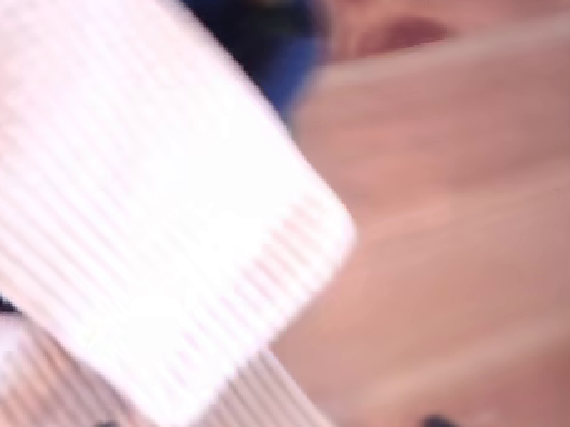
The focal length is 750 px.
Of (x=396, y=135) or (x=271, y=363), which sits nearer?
(x=271, y=363)

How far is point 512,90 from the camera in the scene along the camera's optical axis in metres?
0.230

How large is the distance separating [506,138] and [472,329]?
0.057 meters

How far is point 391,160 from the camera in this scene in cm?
21.0

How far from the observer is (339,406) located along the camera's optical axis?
7.77 inches

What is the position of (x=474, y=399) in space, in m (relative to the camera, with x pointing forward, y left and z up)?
(0.216, -0.055, -0.054)

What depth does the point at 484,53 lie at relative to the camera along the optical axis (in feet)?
0.743

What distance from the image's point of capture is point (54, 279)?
0.124 m

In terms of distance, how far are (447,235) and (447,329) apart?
0.088 feet

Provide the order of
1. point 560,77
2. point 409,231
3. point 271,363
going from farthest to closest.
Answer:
point 560,77 → point 409,231 → point 271,363

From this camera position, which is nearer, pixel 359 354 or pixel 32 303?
pixel 32 303

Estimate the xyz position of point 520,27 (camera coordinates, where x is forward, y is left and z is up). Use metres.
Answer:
(0.233, -0.069, 0.054)

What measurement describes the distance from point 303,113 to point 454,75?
0.164 ft

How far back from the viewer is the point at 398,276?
0.208 meters

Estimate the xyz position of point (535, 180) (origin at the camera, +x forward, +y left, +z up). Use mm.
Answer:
(231, -75, 10)

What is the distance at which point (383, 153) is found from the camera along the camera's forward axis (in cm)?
20.9

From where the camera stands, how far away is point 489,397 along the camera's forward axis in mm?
218

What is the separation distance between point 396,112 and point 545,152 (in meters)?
0.053

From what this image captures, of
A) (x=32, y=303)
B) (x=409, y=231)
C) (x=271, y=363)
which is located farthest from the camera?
(x=409, y=231)

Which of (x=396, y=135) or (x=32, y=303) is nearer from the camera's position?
(x=32, y=303)

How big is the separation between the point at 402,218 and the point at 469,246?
0.078 ft

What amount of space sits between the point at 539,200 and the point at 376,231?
0.189 ft

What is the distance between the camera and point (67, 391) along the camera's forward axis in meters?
0.163
